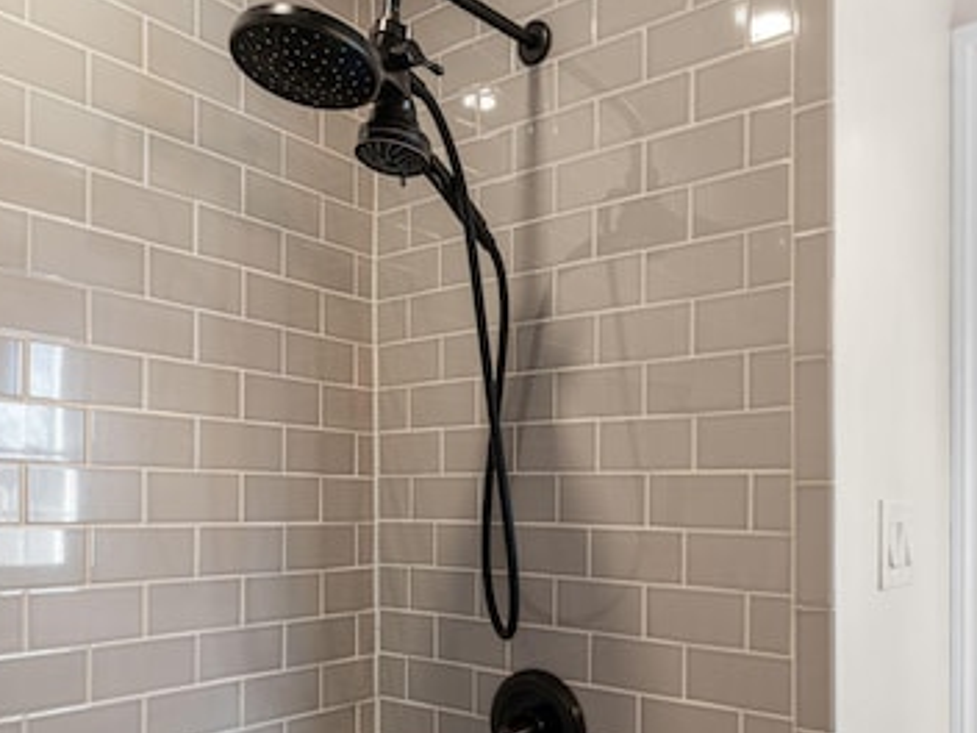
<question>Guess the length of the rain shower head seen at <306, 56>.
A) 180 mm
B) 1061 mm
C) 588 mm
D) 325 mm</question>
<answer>A</answer>
